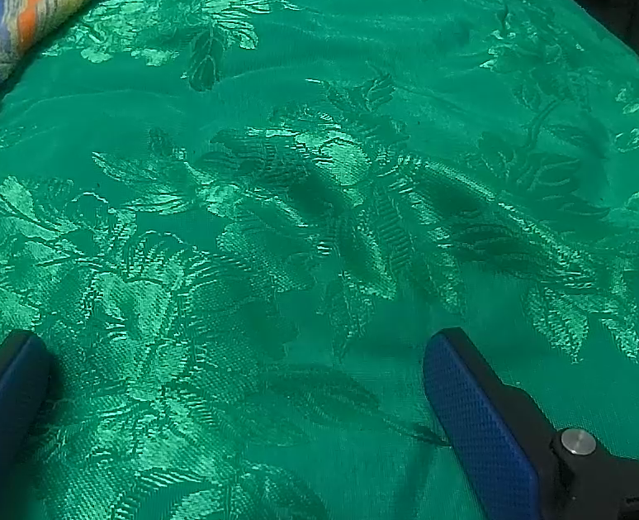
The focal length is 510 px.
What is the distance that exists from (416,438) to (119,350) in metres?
0.062

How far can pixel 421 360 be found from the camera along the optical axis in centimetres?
10.4

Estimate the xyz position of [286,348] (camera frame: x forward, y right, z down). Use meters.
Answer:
(0.102, -0.006, 0.018)

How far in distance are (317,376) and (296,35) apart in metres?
0.148

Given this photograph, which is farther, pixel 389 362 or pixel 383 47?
pixel 383 47

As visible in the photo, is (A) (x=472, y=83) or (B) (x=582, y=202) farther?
(A) (x=472, y=83)

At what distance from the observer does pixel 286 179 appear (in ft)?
0.431

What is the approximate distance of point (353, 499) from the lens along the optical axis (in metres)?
0.084

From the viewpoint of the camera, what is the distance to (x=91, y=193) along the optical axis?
12.7 centimetres

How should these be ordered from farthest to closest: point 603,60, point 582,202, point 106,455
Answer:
point 603,60 → point 582,202 → point 106,455

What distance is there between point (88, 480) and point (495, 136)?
0.139m

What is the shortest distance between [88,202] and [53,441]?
0.218ft

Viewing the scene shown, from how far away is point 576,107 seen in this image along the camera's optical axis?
6.44 inches

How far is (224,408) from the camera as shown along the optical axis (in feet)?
0.304

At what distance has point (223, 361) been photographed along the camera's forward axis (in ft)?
0.325

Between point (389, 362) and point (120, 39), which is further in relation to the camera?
point (120, 39)

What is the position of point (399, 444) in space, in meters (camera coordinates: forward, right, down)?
(0.092, 0.016, 0.035)

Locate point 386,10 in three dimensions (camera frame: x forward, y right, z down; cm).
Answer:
(21.3, 3.4, -11.2)

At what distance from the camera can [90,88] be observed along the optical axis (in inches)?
6.52

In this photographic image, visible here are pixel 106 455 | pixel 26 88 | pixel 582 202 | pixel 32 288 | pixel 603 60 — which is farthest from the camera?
pixel 603 60

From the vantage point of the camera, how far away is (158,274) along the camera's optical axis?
0.111 metres

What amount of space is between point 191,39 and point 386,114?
0.096m

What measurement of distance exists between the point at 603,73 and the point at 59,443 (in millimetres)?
238
